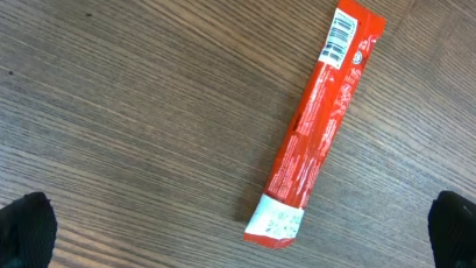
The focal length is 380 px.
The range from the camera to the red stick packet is 228 mm.
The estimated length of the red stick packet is 153 mm.
